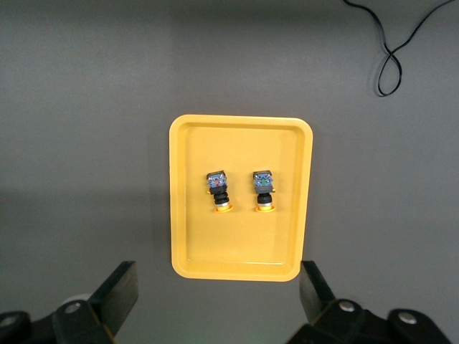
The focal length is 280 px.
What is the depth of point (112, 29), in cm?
50.2
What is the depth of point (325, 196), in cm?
55.7
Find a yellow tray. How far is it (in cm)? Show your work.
Pixel: (244, 244)
Edge pixels: (235, 279), (241, 117)
Span in pixels = sqrt((241 - 235)^2 + (279 - 117)^2) = 162 px
Real span ≈ 33.0 cm
Depth = focal length * real span / span in pixels = 280 * 33.0 / 162 = 57.0 cm
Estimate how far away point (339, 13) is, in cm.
48.7
